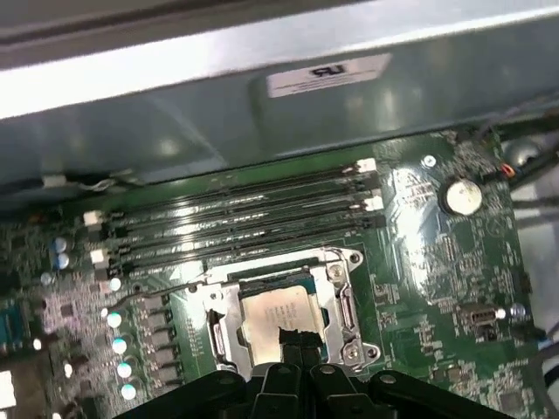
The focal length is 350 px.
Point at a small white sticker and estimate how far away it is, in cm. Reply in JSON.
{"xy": [363, 69], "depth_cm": 9.0}
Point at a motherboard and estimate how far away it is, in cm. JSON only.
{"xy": [379, 248], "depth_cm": 20.1}
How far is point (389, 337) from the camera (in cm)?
20.2
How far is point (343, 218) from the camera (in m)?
0.20
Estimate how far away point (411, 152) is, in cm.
20.1
